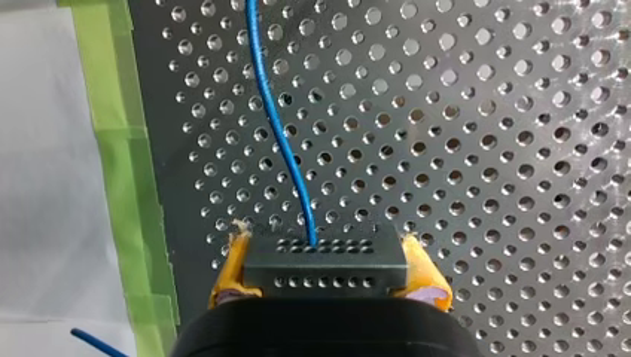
Query: Tell me if the black connector block seen at (323, 252) is nearer to the camera than 0.05 m. Reply YES or NO.
Result: NO.
Query: quick q: the spot at (438, 23) under 0.1 m from the cam? Reply YES or NO.
Result: NO.
Query: Does the camera see the spot at (563, 133) from a shorter distance than the spot at (295, 329)? Reply YES or NO.
Result: NO.
Query: Which is closer to where the photo was taken from, the spot at (40, 24) or the spot at (250, 308)? Answer in a sentence.
Result: The spot at (250, 308) is the nearer one.
Query: Is it more than 0.13 m from the camera to the spot at (426, 139)? Reply YES or NO.
Result: YES.
